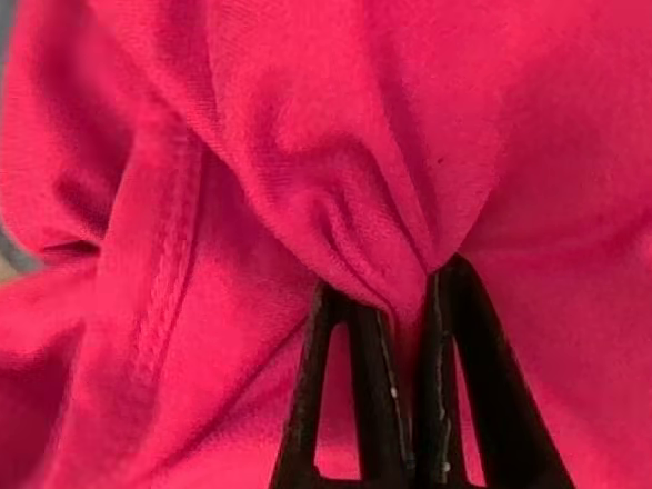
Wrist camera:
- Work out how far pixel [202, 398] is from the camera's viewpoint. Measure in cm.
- 12.8 centimeters
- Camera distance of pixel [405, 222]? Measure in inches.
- 4.4 inches
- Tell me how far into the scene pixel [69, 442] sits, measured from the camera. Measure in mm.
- 134 millimeters
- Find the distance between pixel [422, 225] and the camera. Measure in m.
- 0.112 meters
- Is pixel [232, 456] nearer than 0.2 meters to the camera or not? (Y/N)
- Y
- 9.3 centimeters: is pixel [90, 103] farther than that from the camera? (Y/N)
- Y
